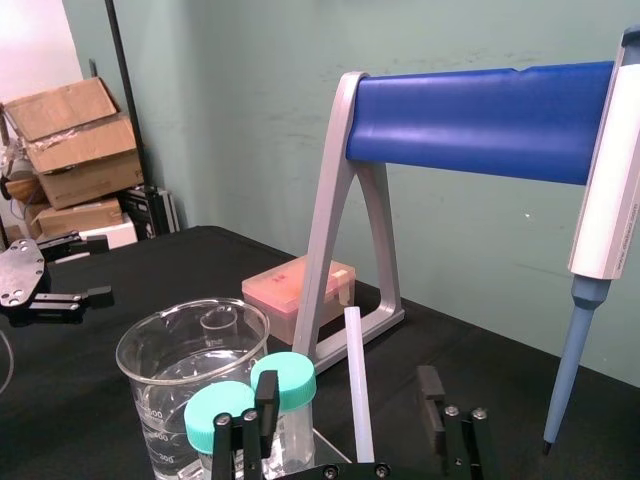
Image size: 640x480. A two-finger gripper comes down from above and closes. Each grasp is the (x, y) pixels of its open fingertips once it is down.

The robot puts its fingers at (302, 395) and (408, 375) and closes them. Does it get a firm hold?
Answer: Yes

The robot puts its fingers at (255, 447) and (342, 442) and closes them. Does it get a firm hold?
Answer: No

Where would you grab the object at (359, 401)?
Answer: [[323, 398], [392, 394]]

